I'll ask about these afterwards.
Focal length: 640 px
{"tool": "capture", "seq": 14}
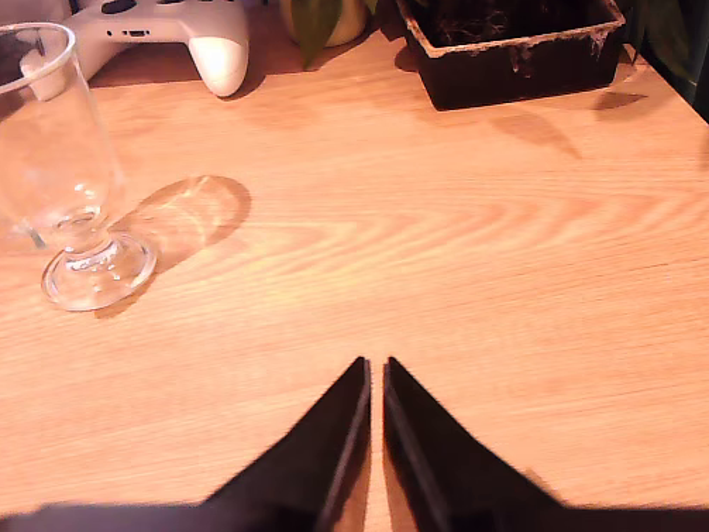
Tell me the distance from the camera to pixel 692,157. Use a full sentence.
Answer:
From where the picture was taken, pixel 692,157 is about 33.9cm away.
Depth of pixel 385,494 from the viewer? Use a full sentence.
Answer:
By my estimate, pixel 385,494 is 22.4cm from the camera.
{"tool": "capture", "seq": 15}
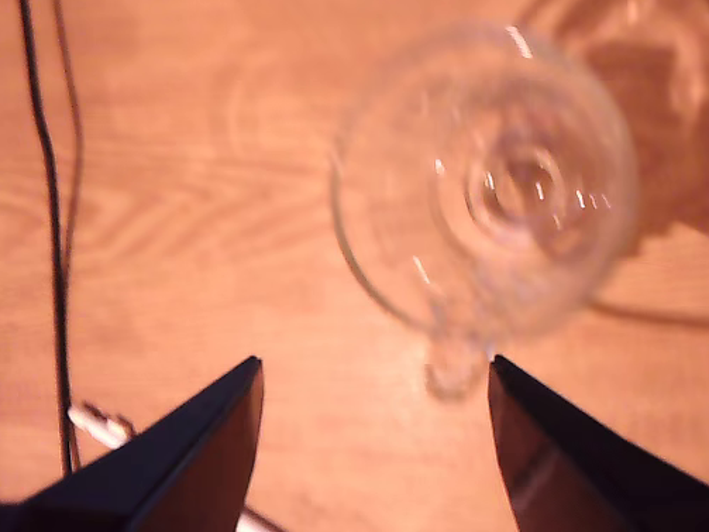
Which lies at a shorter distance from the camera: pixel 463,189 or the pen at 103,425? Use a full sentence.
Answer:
Looking at pixel 463,189 and the pen at 103,425, the camera sits closer to pixel 463,189.
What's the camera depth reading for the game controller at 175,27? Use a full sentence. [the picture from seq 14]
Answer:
From where the picture was taken, the game controller at 175,27 is about 44.3cm away.
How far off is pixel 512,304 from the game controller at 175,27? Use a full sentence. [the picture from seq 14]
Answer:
From the game controller at 175,27 to pixel 512,304 it is 31.3cm.
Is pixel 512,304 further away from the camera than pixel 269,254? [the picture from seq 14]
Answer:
no
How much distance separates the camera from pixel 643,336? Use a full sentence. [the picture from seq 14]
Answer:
Pixel 643,336 appears at a camera distance of 25.9cm.
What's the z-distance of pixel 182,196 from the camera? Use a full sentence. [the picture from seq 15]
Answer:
Seen from the camera, pixel 182,196 lies at a depth of 29.5cm.
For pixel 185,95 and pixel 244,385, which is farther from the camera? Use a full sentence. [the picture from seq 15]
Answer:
Depth comparison of pixel 185,95 and pixel 244,385: the farther is pixel 185,95.
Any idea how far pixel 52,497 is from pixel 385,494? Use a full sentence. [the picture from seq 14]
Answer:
The distance separating pixel 52,497 and pixel 385,494 is roughly 12.0cm.
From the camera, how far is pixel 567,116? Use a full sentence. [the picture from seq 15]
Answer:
Pixel 567,116 has a depth from the camera of 23.0cm.
